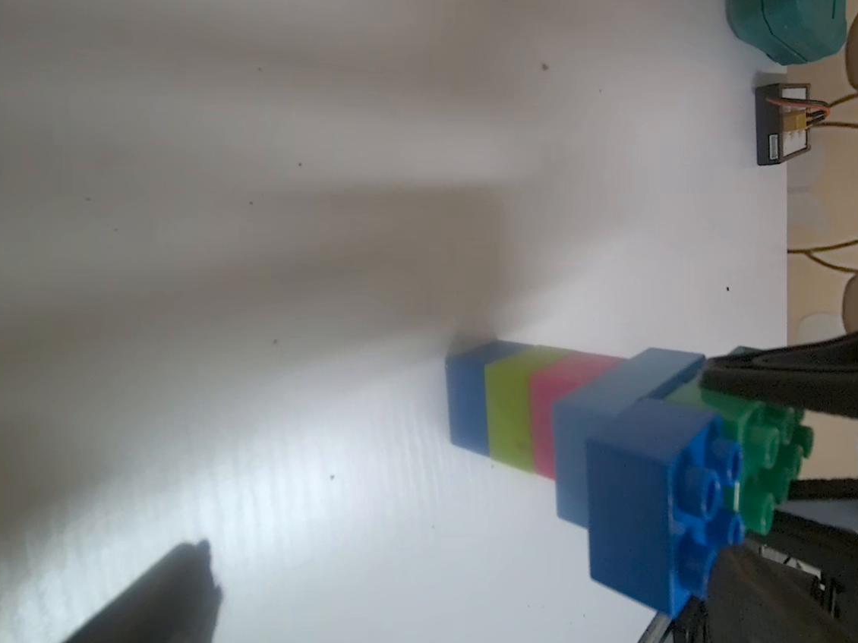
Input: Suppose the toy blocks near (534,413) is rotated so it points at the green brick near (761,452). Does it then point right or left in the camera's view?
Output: Right
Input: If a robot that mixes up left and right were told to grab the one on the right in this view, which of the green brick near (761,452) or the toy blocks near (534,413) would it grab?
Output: The toy blocks
